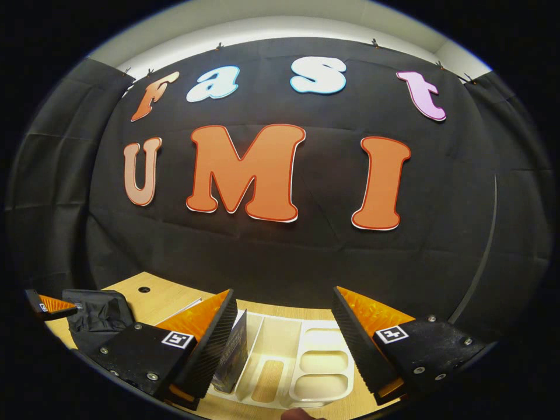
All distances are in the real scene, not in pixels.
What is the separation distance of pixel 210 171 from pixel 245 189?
14.3 centimetres

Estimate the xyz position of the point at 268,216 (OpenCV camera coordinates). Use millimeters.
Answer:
(-35, 23, 557)

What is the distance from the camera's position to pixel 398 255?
20.39 inches

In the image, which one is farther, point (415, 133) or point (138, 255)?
point (138, 255)

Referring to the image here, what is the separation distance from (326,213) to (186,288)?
664mm

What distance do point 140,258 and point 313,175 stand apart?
88.6cm

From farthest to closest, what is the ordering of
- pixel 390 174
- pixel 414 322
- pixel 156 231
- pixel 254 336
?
pixel 156 231, pixel 390 174, pixel 254 336, pixel 414 322

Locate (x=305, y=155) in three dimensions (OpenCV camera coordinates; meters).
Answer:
(0.073, -0.177, 0.512)

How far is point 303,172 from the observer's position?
1.706 feet

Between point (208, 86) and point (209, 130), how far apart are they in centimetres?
24.5

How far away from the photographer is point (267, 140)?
519 mm

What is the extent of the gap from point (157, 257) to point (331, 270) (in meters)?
0.719

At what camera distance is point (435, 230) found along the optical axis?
1.585 ft

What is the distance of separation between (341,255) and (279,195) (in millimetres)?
284

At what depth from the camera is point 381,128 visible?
468 millimetres

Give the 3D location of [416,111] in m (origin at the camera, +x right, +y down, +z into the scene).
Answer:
(0.486, -0.403, 0.438)

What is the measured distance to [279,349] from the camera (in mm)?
345

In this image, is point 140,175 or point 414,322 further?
point 140,175

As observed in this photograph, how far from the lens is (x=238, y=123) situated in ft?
1.756

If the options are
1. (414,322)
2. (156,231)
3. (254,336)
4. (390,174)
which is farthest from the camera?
(156,231)

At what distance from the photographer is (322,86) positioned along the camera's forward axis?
480 millimetres

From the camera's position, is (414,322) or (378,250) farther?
(378,250)

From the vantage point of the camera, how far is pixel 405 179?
478 millimetres
